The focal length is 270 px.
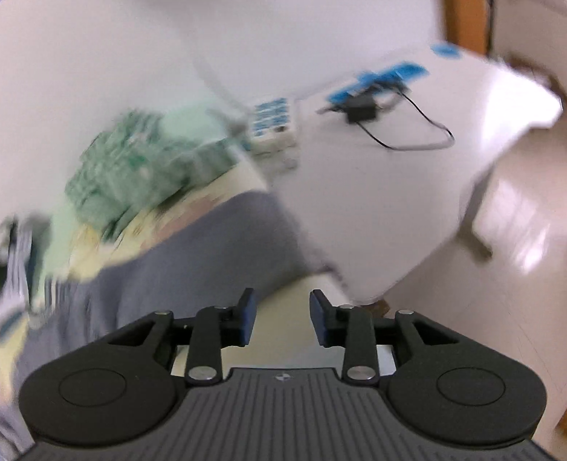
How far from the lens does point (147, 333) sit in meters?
0.077

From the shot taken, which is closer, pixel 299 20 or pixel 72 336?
pixel 72 336

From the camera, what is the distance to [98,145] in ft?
1.320

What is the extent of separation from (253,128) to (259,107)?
0.284ft

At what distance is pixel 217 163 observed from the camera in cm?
31.0

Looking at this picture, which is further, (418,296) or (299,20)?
(418,296)

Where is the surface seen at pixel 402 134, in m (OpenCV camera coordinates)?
(0.222, -0.180, 0.447)

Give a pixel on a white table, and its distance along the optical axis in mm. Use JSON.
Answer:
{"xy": [394, 167], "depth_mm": 411}

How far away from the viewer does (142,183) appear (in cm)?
29.2

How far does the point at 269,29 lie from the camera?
18.85 inches

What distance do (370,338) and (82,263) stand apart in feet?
1.415

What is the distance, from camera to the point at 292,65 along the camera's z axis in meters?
0.564

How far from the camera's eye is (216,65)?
0.487 metres

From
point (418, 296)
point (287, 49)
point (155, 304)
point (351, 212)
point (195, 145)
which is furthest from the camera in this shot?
point (418, 296)

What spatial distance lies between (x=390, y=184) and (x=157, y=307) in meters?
0.363

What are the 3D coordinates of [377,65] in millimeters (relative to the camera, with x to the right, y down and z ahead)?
(266, -470, 630)

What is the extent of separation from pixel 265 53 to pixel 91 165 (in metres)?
0.435

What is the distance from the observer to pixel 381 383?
5.4cm
